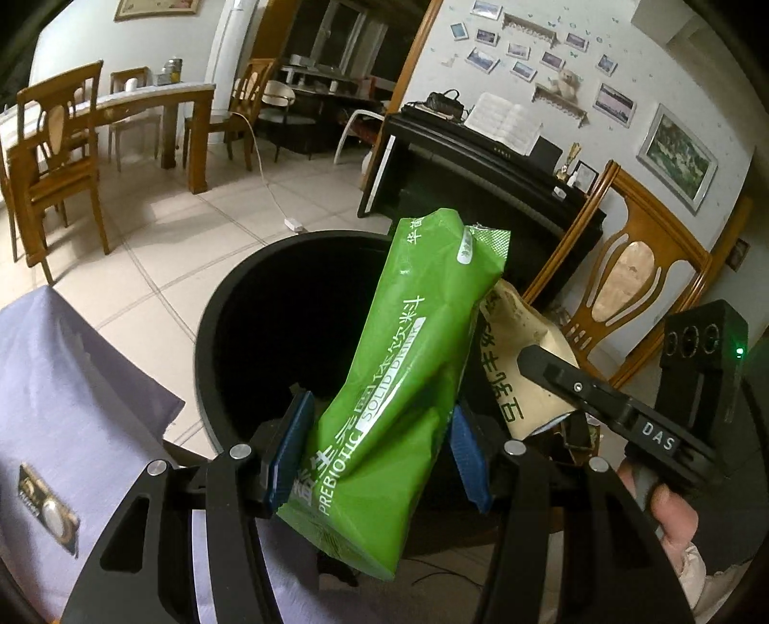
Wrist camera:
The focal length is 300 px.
Do you know how wide the green packet is?
Answer:
Just about 1.5 inches.
Along the viewing direction, how far away is the green packet?
Answer:
Its depth is about 3.3 inches.
